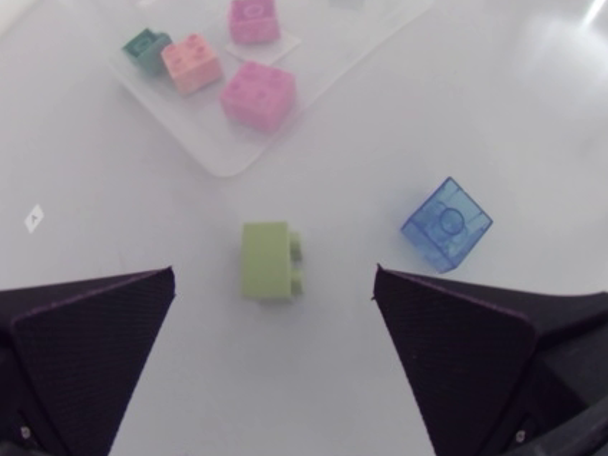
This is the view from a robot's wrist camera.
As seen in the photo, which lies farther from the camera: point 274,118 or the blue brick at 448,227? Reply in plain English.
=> Comparing point 274,118 with the blue brick at 448,227, the object at greater depth is point 274,118.
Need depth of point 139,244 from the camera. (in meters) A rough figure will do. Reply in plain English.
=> Point 139,244 sits 0.16 meters from the camera.
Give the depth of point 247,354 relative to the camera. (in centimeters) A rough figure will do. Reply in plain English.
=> The z-distance from the camera to point 247,354 is 15 centimeters.
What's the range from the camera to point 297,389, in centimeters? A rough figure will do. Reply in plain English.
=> From the viewpoint of this photo, point 297,389 is 14 centimeters away.
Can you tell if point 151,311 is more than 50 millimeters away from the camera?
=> Yes.
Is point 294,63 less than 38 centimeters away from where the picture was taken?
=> Yes.
